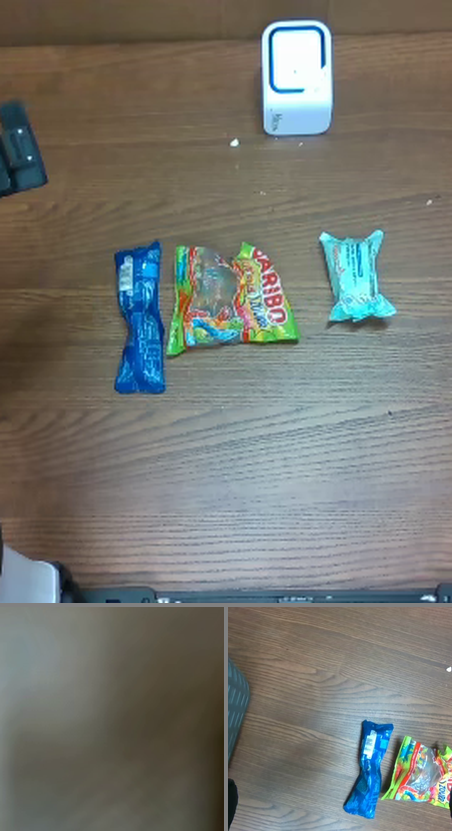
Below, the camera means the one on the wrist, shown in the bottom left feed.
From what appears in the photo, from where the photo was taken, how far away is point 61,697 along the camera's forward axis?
0.666 ft

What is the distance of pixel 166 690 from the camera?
20.5cm

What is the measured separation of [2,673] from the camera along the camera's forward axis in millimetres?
201

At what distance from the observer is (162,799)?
0.210 meters

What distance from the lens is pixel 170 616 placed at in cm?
20.2

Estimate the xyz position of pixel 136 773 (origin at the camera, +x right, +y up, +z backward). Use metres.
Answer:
(0.010, -0.024, -0.208)

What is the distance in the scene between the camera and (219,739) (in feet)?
0.683

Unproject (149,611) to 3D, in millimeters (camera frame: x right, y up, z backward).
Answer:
(14, 45, -201)

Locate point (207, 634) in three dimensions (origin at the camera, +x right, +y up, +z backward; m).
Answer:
(0.038, 0.035, -0.203)

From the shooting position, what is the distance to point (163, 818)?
0.692 ft

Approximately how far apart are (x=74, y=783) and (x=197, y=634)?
0.082 meters

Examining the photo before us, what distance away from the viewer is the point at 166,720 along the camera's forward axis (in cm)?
20.6

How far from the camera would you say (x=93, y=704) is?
0.670 ft
